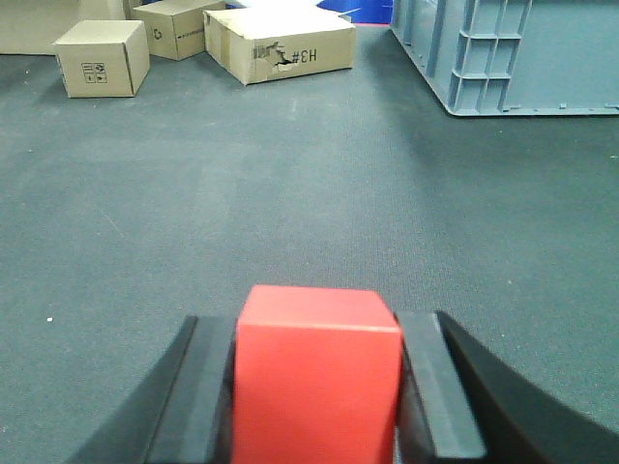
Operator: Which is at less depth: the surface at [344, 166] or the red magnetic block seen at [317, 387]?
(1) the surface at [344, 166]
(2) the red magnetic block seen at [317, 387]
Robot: 2
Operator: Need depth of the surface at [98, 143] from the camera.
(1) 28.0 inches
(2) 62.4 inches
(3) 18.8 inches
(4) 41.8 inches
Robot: 1
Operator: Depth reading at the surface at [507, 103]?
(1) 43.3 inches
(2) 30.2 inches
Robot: 2
